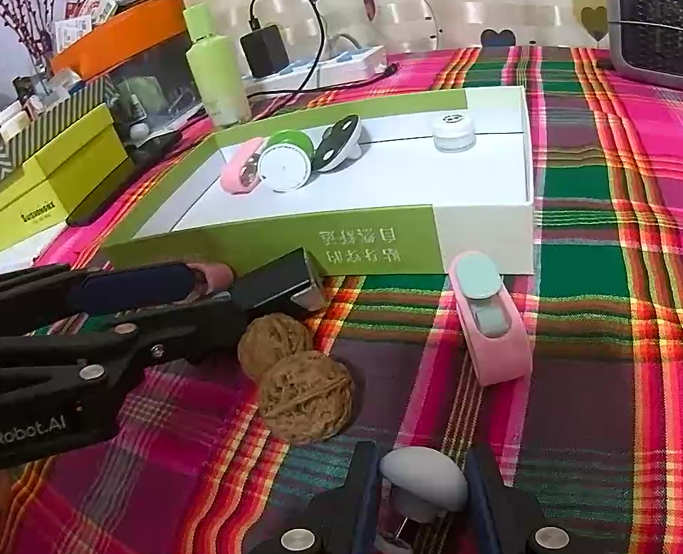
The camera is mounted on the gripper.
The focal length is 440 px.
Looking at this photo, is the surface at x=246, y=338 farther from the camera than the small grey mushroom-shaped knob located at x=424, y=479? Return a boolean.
True
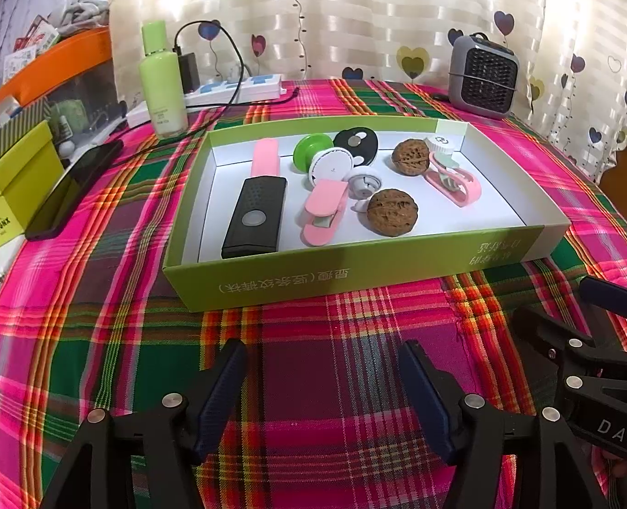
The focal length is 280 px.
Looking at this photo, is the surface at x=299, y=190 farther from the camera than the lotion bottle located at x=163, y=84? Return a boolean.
False
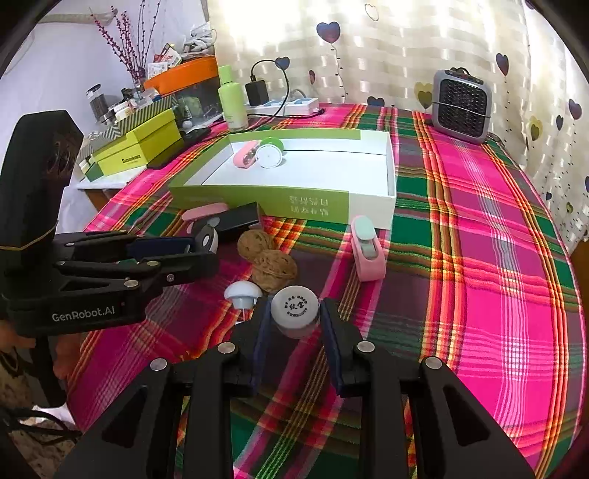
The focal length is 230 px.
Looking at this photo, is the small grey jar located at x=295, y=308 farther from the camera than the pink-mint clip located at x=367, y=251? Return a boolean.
False
